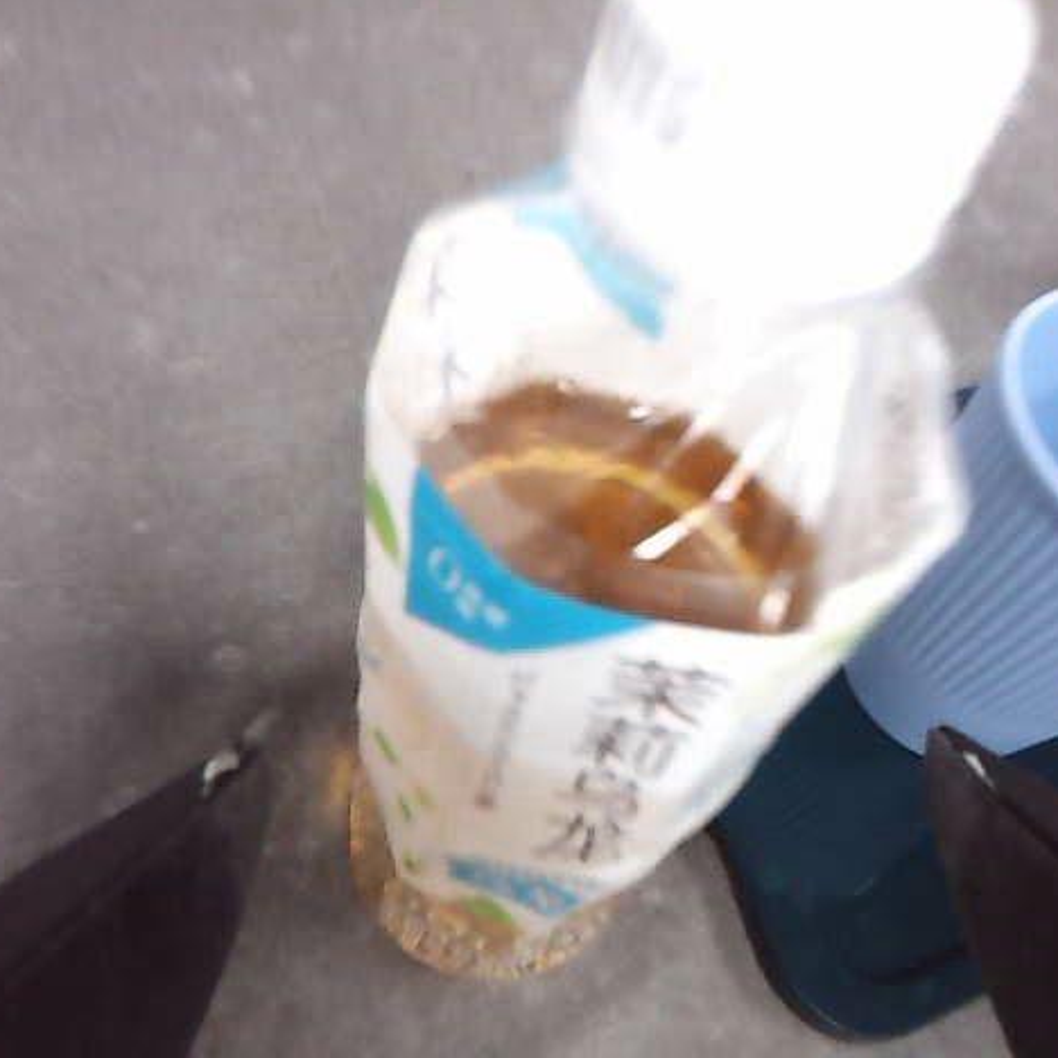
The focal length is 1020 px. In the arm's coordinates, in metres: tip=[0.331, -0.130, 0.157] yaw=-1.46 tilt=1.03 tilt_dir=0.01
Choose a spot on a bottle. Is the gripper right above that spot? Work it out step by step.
Bottle: at (627, 586)
Spot straight below the gripper: (608, 764)
Offset right in the image ≈ -0.005 m
Offset up in the image ≈ -0.003 m
Image right, in the arm's axes = (cos(yaw), sin(yaw)) = (cos(-1.46), sin(-1.46)) = (0.111, -0.994)
Image up, in the arm's axes = (-sin(yaw), cos(yaw)) = (0.994, 0.111)
Move = offset right · image right + offset up · image up = -0.005 · (0.111, -0.994) + (-0.003) · (0.994, 0.111) = (-0.004, 0.005) m
Goal = tip + move = (0.331, -0.130) + (-0.004, 0.005) = (0.327, -0.125) m
Length of the move = √((-0.004)² + 0.005²) = 0.006 m
Lined up (within 0.02 m)? 0.006 < 0.02, so yes
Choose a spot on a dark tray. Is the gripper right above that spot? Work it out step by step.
Dark tray: at (876, 876)
Spot straight below the gripper: (608, 764)
Offset right in the image ≈ 0.089 m
Offset up in the image ≈ 0.034 m (measured in the arm's xy plane; from this camera angle, the point appears below the landing spot)
Image right, in the arm's axes = (cos(yaw), sin(yaw)) = (cos(-1.46), sin(-1.46)) = (0.111, -0.994)
Image up, in the arm's axes = (-sin(yaw), cos(yaw)) = (0.994, 0.111)
Move = offset right · image right + offset up · image up = 0.089 · (0.111, -0.994) + 0.034 · (0.994, 0.111) = (0.044, -0.085) m
Goal = tip + move = (0.331, -0.130) + (0.044, -0.085) = (0.375, -0.215) m
Length of the move = √(0.044² + (-0.085)²) = 0.096 m
Lined up (within 0.02 m)? 0.096 ≥ 0.02, so no
